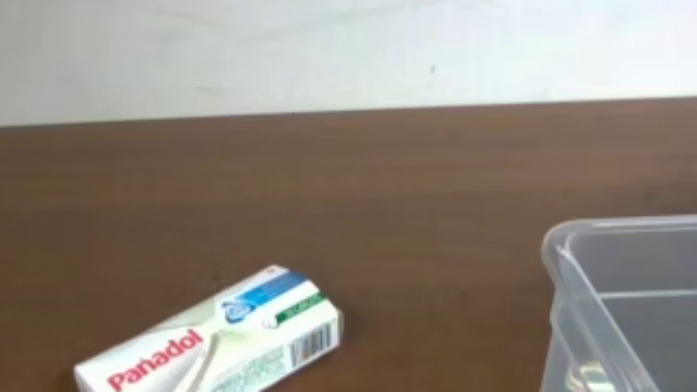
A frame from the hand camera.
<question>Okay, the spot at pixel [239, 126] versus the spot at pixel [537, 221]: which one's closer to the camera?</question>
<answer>spot at pixel [537, 221]</answer>
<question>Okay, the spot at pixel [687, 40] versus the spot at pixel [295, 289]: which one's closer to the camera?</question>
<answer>spot at pixel [295, 289]</answer>
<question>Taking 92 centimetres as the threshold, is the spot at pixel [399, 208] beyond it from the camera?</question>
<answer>no</answer>
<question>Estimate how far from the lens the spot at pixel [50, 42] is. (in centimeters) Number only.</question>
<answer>57.2</answer>
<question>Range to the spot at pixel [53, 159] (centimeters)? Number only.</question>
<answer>54.4</answer>
